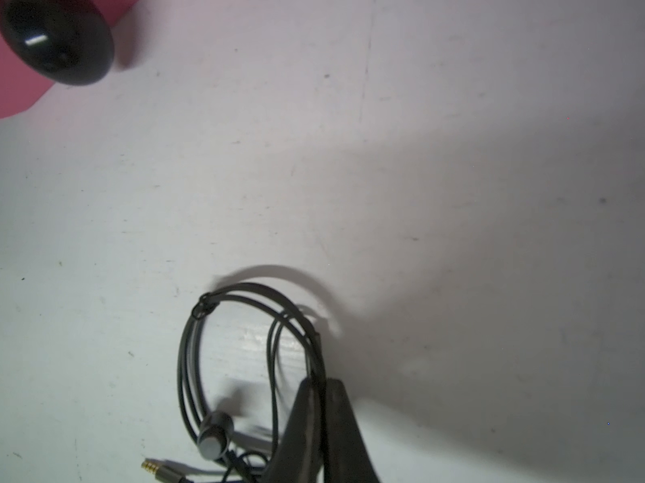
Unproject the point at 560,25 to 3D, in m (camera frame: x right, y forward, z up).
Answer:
(0.062, 0.072, 0.053)

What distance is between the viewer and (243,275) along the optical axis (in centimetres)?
11.0

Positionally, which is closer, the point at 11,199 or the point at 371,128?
the point at 371,128

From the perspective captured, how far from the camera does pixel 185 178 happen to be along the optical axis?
0.112 meters

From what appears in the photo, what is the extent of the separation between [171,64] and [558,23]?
0.128m

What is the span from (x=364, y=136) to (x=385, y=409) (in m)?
0.091

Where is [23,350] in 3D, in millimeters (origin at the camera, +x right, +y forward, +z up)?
(-189, 166, -64)

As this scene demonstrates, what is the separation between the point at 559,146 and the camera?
0.076 meters

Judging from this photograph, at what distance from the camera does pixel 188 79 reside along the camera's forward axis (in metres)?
0.105

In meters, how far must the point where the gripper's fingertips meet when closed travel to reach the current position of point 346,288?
0.036

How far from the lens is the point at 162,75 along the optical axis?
0.108 metres

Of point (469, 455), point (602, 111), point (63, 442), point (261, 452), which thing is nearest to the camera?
point (602, 111)

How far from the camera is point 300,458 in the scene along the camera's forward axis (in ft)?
0.205

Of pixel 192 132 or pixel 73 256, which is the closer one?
pixel 192 132

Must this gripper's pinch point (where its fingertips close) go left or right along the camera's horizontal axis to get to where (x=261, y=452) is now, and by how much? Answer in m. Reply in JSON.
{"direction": "left", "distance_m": 0.025}

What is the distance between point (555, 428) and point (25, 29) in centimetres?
20.4

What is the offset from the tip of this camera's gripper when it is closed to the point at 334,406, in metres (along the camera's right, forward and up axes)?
(0.005, -0.016, 0.005)

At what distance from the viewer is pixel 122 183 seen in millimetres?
122

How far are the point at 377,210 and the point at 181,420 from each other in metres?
0.135

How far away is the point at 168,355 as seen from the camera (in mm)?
129

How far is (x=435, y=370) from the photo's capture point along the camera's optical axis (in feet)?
0.309

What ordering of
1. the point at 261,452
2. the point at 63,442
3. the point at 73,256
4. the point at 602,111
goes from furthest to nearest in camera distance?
the point at 63,442, the point at 73,256, the point at 261,452, the point at 602,111

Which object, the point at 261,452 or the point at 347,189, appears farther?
the point at 261,452

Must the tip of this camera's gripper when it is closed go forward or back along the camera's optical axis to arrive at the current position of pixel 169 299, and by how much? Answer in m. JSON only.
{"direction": "forward", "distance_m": 0.028}

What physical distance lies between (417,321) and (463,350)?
0.65 inches

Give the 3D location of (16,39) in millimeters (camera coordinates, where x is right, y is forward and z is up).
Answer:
(-99, 84, 61)

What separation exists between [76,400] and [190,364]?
0.319ft
